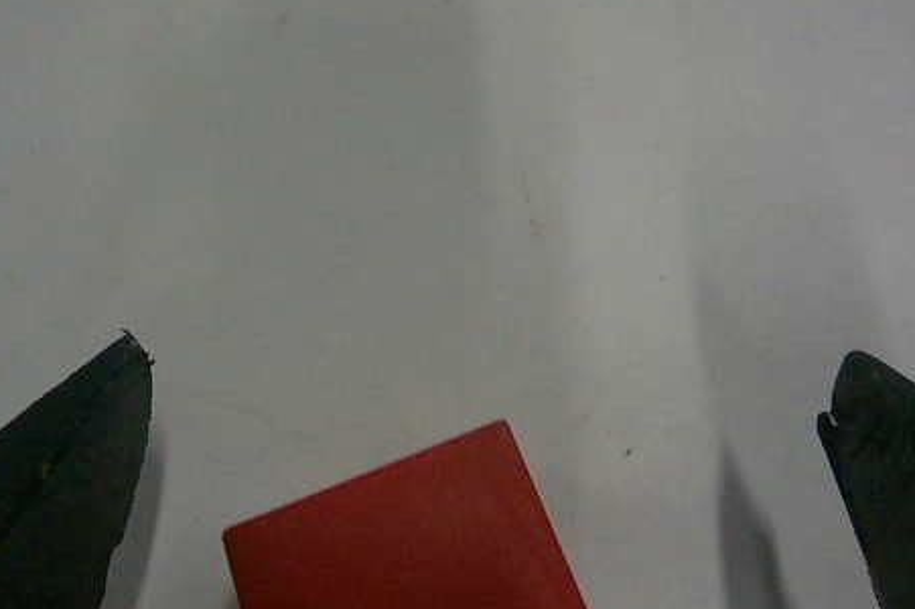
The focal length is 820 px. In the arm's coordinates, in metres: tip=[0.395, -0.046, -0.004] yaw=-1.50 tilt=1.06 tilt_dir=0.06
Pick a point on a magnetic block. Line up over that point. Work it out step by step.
Magnetic block: pixel (410, 555)
Where the gripper would land: (473, 434)
Error right in the image ≈ -0.010 m
Error up in the image ≈ -0.021 m
Image right, in the arm's axes = (cos(yaw), sin(yaw)) = (cos(-1.50), sin(-1.50)) = (0.071, -0.997)
Image up, in the arm's axes = (-sin(yaw), cos(yaw)) = (0.997, 0.071)
Move = error right * image right + error up * image up = -0.010 * (0.071, -0.997) + (-0.021) * (0.997, 0.071) = (-0.022, 0.008) m
Goal = tip + move = (0.395, -0.046) + (-0.022, 0.008) = (0.373, -0.038) m
Length of the move = sqrt((-0.022)^2 + 0.008^2) = 0.023 m
Lined up to begin with (within 0.02 m)? 0.023 >= 0.02, so no
